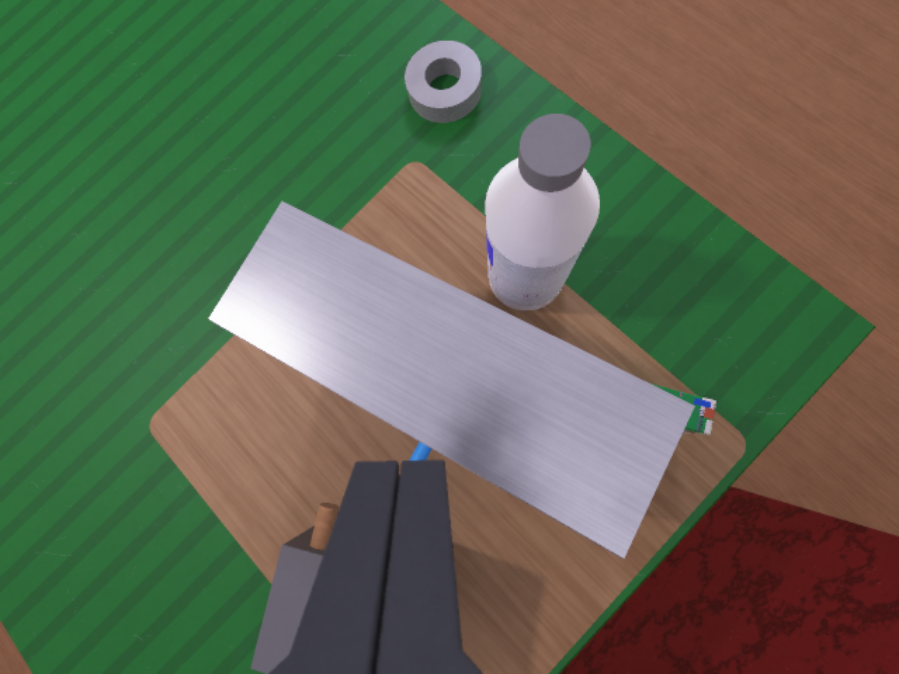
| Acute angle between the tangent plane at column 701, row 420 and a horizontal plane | 0° |
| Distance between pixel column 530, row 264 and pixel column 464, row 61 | 0.241 m |
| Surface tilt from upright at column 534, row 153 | 90° |
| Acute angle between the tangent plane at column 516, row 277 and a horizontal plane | 90° |
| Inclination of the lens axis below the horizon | 78° |
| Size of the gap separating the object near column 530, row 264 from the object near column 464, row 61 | 0.127 m |
